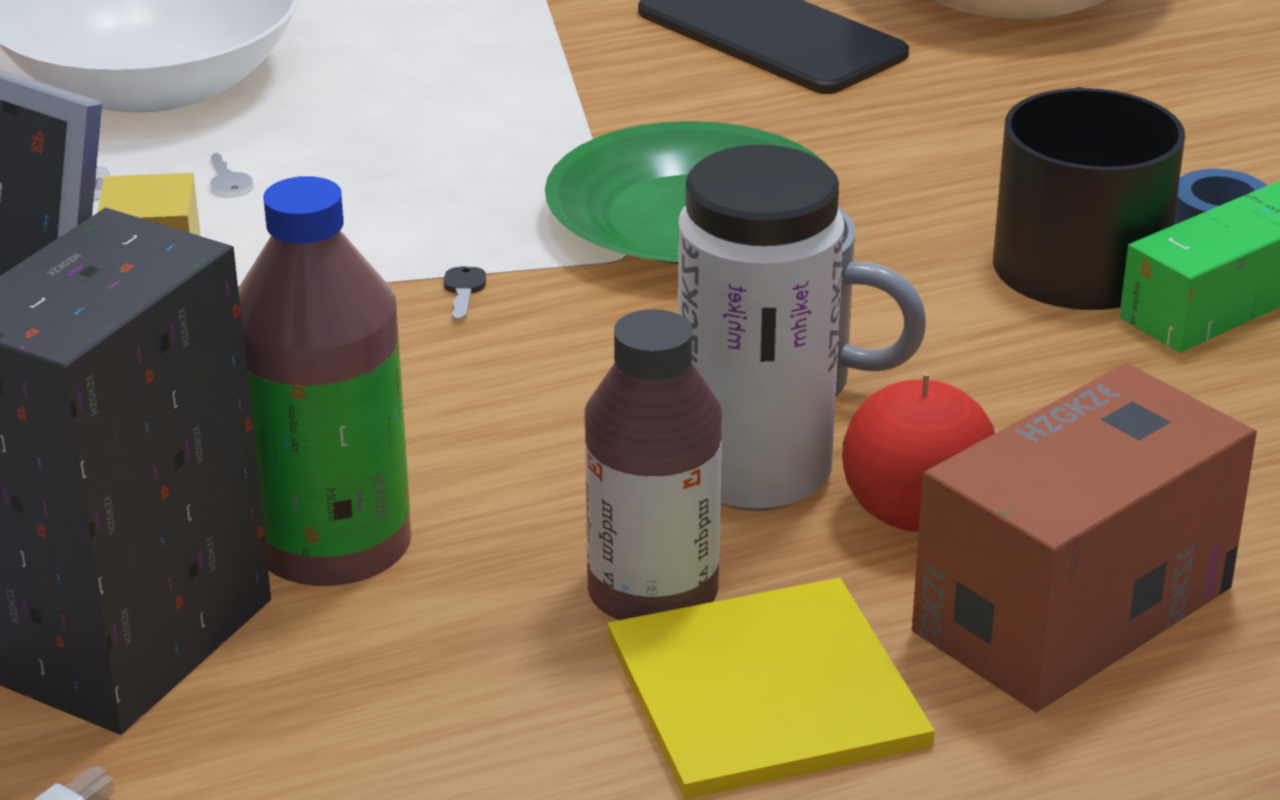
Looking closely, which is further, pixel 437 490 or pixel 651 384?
pixel 437 490

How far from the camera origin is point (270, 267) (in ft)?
3.124

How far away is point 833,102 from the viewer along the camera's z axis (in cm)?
137.4

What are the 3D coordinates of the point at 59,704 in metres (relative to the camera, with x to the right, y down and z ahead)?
(-0.220, 0.116, 0.944)

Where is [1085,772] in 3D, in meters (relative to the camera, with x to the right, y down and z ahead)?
(0.164, 0.137, 0.917)

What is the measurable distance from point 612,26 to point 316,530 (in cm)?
54.7

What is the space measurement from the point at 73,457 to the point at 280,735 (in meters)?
0.141

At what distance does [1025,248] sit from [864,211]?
0.363 feet

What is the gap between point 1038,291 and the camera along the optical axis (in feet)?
3.916

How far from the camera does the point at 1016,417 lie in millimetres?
1113

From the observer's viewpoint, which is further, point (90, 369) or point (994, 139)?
point (994, 139)

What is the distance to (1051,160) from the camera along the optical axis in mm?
1156

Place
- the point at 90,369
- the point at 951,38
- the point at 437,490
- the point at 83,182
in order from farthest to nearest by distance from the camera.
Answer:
1. the point at 951,38
2. the point at 437,490
3. the point at 83,182
4. the point at 90,369

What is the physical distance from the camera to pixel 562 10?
4.842 feet

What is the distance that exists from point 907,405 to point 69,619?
343 mm

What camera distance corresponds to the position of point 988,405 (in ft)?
3.678

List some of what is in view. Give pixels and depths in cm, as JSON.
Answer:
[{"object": "key", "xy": [229, 180], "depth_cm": 129.1}, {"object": "jar", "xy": [765, 315], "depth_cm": 99.3}]

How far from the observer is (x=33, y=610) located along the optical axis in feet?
3.026
